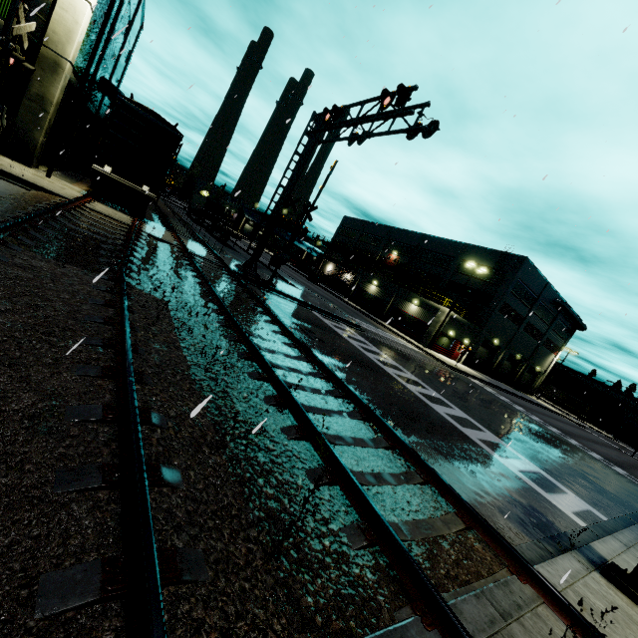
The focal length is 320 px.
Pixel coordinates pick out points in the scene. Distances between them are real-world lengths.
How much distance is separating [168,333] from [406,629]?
5411mm

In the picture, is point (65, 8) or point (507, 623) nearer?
point (507, 623)

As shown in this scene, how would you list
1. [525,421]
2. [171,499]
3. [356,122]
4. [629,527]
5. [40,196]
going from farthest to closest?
[525,421] → [356,122] → [40,196] → [629,527] → [171,499]

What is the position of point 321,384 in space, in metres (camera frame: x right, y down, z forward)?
(0.06, 1.48, 7.25)

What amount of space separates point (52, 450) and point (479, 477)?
7.94m

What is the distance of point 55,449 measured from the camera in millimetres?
2566

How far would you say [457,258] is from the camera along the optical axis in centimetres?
4516

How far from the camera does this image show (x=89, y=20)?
14211 mm

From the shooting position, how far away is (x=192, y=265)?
12.2 meters

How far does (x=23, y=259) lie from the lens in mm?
5703

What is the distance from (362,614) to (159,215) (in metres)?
27.2

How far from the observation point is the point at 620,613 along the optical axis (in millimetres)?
4340

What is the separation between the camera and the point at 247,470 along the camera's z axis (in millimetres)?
3564

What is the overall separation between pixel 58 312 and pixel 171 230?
15700 millimetres

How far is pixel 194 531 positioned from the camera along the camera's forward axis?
2.50 m

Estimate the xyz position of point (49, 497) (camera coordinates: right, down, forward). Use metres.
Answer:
(-1.86, 1.23, 2.20)

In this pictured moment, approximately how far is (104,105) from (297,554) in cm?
3964

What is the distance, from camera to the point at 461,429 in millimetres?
10531

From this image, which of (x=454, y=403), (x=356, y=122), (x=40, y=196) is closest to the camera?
(x=40, y=196)

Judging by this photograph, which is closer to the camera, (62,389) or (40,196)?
(62,389)

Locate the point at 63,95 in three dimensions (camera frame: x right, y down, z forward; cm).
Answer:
(-1249, -1093, 1558)

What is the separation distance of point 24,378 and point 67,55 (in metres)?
17.9

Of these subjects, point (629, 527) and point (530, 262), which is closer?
point (629, 527)
